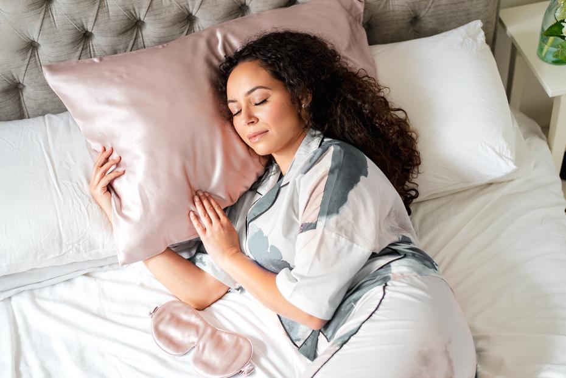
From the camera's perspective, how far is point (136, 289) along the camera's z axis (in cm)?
151

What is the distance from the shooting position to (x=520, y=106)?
2.29 m

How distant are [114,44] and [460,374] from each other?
1.31 m

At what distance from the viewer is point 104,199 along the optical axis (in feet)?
4.66

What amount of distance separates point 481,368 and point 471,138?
2.15 feet

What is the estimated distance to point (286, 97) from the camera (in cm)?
133

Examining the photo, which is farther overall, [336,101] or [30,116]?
[30,116]

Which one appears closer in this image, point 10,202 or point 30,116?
point 10,202

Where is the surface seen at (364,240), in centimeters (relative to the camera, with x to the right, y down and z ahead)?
(18, 11, 116)

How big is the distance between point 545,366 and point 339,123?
736 millimetres

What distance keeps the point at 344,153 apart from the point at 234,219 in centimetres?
42

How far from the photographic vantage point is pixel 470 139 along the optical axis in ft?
5.17

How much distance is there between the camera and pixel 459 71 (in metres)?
1.66

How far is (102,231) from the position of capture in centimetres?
146

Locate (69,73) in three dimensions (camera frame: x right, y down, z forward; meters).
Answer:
(-0.55, -0.30, 1.38)

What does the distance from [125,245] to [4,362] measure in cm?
41

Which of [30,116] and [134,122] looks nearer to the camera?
[134,122]

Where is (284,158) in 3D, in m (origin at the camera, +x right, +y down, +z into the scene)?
(0.00, -0.08, 1.42)

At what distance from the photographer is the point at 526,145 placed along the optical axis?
5.80ft

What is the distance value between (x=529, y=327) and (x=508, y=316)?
58 mm

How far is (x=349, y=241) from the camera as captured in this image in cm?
116
